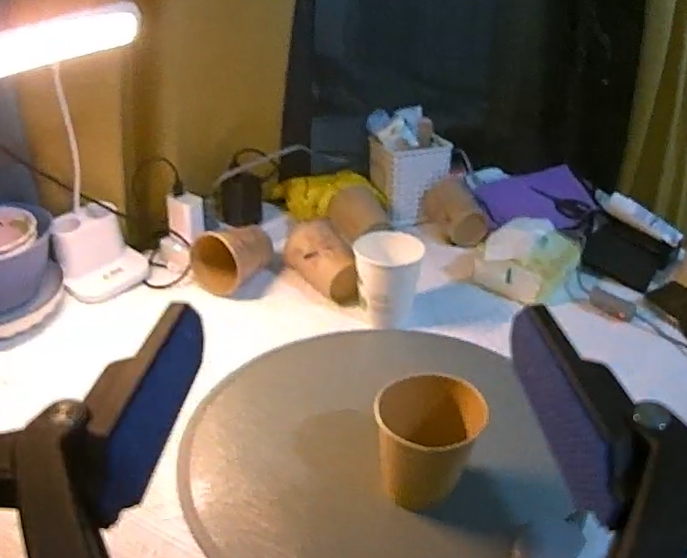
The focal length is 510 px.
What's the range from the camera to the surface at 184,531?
0.298 m

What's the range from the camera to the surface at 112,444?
0.078 m

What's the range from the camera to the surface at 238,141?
0.634 m

